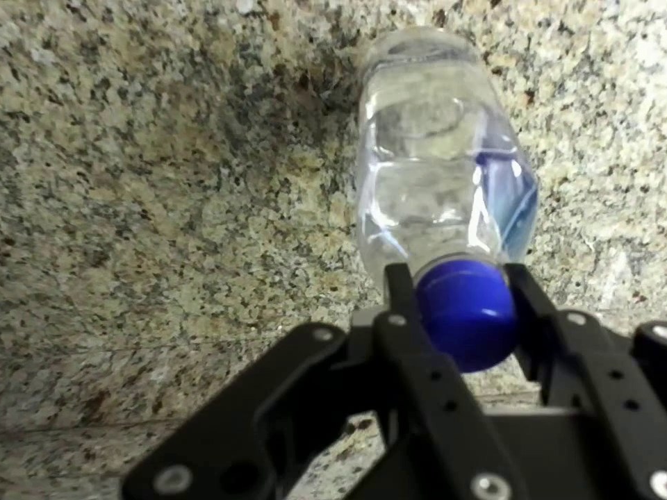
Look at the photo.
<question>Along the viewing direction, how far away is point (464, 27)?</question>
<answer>29.2 centimeters</answer>
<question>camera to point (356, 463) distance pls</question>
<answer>38.4 centimeters</answer>
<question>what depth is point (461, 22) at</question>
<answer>29.0 centimeters</answer>
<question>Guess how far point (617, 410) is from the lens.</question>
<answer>8.5 centimeters</answer>
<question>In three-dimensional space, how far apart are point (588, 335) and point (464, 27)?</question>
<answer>23.1 centimeters</answer>
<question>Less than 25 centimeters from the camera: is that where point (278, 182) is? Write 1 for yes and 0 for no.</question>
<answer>0</answer>
